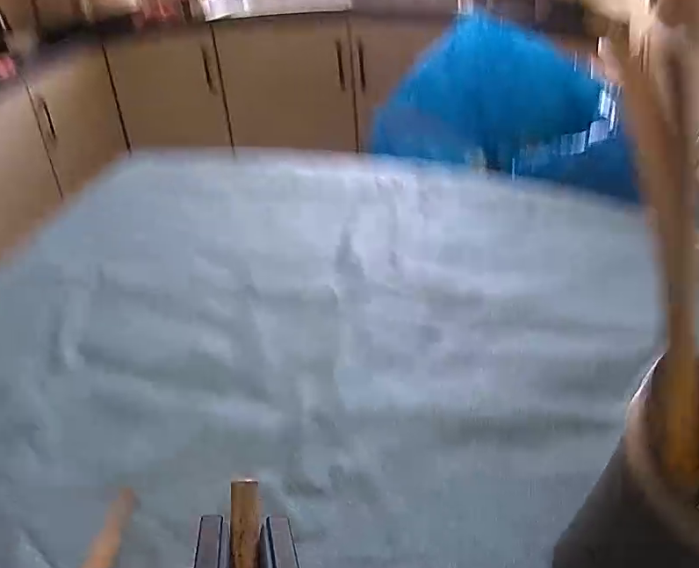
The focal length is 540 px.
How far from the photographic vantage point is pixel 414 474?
0.24 m

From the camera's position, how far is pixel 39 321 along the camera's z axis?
0.33 metres

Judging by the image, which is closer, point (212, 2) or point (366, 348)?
point (366, 348)

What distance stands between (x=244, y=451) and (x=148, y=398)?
2.63 inches

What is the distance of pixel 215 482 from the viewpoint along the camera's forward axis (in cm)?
22.9

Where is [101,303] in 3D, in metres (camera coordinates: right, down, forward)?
(-0.168, 0.009, 0.342)

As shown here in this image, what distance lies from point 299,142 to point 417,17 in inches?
19.66

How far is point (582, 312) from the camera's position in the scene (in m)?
0.34

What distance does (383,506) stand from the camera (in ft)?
0.73

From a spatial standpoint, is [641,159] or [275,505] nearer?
[641,159]

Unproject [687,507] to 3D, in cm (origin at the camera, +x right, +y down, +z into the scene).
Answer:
(9.6, 5.3, 11.8)

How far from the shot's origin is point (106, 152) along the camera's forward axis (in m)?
1.49

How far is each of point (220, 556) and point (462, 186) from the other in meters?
0.44

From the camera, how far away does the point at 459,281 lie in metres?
0.36

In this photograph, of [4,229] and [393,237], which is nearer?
[393,237]

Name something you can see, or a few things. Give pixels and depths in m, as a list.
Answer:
- holder (685, 531): 0.116 m

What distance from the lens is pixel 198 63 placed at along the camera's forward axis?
1404 millimetres

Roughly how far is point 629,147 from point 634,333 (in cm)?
30.4
